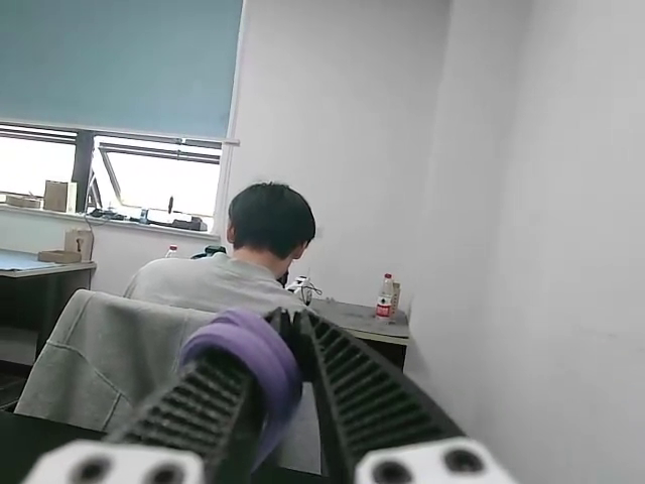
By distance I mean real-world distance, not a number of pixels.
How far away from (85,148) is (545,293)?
226.0cm

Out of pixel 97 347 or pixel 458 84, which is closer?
pixel 97 347

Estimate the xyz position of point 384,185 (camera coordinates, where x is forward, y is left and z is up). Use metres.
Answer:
(2.125, -0.321, 0.247)

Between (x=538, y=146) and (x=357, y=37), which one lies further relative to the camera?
(x=357, y=37)

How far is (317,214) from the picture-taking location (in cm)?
220.3

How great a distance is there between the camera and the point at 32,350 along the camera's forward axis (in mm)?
2198

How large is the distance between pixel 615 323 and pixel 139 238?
82.05 inches

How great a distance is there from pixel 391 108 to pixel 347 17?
0.491 m

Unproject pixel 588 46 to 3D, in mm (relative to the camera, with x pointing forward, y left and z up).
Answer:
(1234, -736, 516)

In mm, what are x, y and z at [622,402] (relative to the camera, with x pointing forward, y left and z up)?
(815, -549, -295)

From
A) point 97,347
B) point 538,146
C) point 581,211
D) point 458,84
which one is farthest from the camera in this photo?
point 458,84

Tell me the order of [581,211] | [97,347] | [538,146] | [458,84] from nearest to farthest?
[97,347], [581,211], [538,146], [458,84]

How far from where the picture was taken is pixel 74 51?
94.32 inches

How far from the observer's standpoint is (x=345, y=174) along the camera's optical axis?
217.0cm

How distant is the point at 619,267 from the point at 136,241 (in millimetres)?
2092

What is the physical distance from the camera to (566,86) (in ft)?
4.394

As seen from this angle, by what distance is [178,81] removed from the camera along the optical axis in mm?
2325

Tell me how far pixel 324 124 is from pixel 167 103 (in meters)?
0.819

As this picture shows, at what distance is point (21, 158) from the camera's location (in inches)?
97.46

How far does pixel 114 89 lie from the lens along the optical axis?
2371 millimetres

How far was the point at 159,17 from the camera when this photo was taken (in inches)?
91.73

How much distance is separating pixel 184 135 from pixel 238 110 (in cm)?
30.3

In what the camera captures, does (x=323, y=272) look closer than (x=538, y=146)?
No
